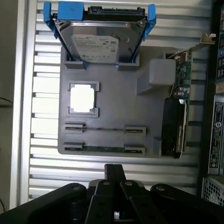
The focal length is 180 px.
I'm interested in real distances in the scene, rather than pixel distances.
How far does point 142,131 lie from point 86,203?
0.772ft

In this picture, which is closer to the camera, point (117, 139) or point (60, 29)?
point (60, 29)

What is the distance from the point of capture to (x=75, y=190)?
96 millimetres

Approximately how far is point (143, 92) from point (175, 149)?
103 mm

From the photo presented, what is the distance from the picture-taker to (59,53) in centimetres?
34.9

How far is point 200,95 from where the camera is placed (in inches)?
14.09

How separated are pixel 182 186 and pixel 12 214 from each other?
1.144ft

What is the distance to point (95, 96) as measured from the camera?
0.334 metres

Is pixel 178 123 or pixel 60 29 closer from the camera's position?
pixel 60 29

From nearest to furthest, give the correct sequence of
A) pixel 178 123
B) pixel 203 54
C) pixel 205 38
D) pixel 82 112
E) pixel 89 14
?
1. pixel 89 14
2. pixel 205 38
3. pixel 178 123
4. pixel 82 112
5. pixel 203 54

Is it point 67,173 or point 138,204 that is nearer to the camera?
point 138,204

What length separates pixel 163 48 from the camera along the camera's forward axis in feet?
1.151

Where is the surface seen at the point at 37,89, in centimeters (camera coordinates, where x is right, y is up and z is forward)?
(-14.5, 4.3, 34.6)

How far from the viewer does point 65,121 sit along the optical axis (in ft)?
1.114

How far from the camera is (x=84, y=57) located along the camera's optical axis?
11.99 inches

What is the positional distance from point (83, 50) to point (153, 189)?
0.227 metres

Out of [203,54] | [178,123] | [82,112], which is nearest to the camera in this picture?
[178,123]

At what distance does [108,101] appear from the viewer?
34.3 cm

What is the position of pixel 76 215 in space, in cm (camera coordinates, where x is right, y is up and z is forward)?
(-1.9, -5.5, 9.6)

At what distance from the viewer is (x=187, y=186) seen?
358 millimetres

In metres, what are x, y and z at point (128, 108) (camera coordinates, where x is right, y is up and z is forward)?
(0.030, 0.006, 0.344)

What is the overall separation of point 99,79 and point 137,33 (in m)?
0.140

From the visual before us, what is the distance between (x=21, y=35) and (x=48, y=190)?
1.004ft
